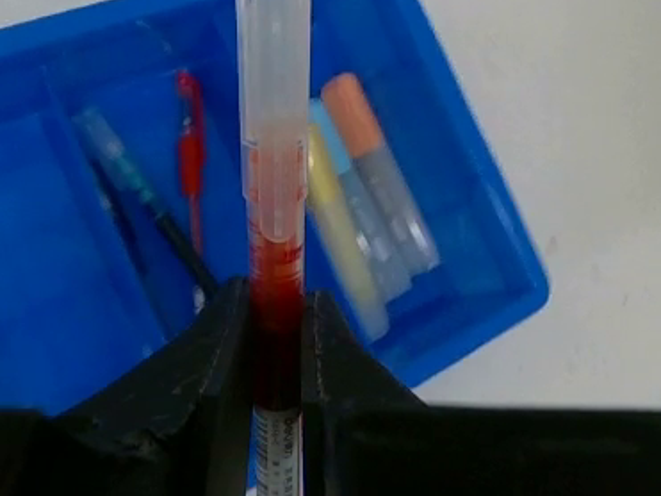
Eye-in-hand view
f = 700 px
pixel 127,402 distance from viewpoint ... 8.3 centimetres
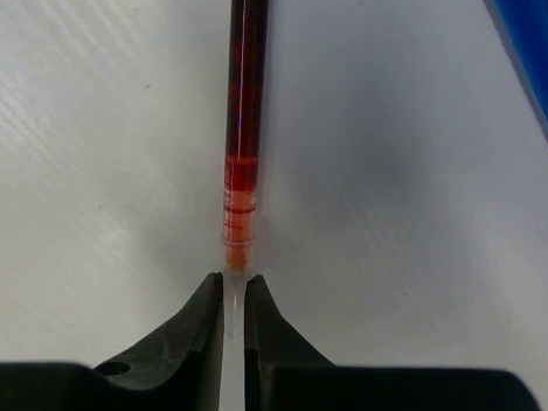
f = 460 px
pixel 358,56 distance from viewpoint ... 12.7 centimetres
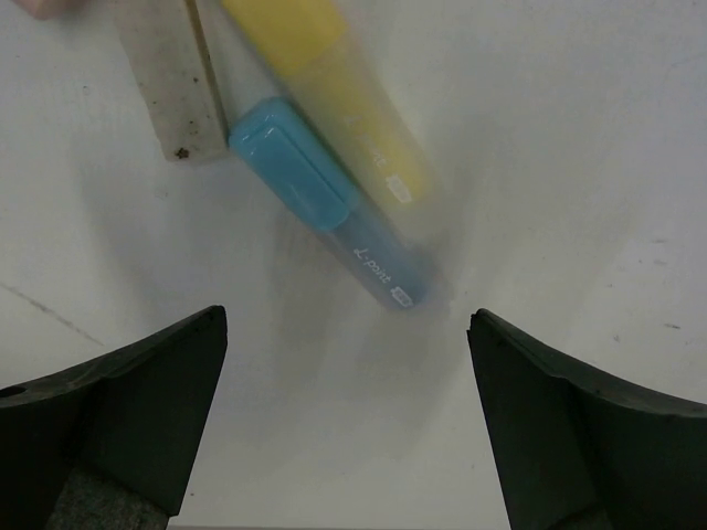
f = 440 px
pixel 281,281 distance from viewpoint ... 18.7 centimetres
